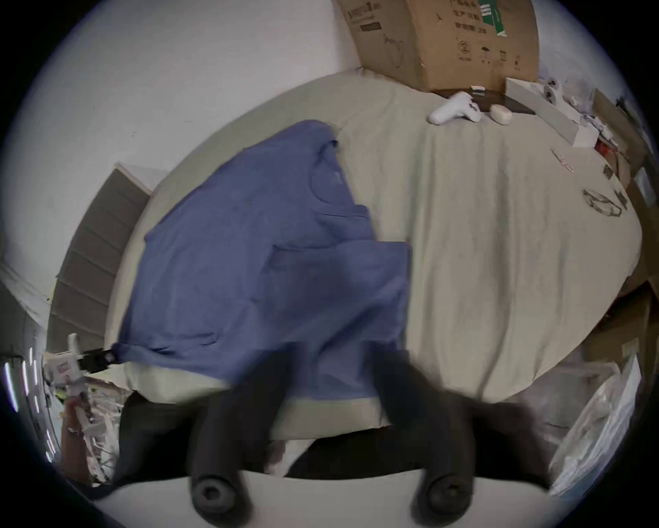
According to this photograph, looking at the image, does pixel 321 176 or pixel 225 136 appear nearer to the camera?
pixel 321 176

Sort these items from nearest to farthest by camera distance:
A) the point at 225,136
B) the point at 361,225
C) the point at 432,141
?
the point at 361,225, the point at 432,141, the point at 225,136

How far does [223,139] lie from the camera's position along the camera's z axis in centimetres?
69.9

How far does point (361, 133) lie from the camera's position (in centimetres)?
32.0

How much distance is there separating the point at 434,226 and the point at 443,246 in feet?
0.086

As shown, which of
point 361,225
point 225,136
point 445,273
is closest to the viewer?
point 445,273

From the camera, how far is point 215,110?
676 mm

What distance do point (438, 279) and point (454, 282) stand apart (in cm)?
1.6

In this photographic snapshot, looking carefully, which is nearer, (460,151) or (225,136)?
(460,151)

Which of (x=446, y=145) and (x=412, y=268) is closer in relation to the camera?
(x=412, y=268)

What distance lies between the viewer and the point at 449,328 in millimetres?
145

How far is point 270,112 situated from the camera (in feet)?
2.052

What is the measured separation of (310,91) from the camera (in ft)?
2.035

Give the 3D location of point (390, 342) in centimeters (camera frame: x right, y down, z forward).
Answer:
(5.3, 6.8, 15.6)

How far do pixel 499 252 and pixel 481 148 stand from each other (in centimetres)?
19.7

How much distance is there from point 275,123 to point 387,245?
1.940 ft

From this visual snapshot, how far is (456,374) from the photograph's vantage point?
0.411 feet

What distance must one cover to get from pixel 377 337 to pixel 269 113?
2.898 ft

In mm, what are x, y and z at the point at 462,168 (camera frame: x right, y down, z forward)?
(187, -134, 210)

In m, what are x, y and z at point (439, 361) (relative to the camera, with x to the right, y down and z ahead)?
(0.094, 0.083, 0.137)

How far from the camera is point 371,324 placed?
6.50 inches

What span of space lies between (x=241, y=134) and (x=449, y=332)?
2.819ft

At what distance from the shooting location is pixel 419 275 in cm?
17.5
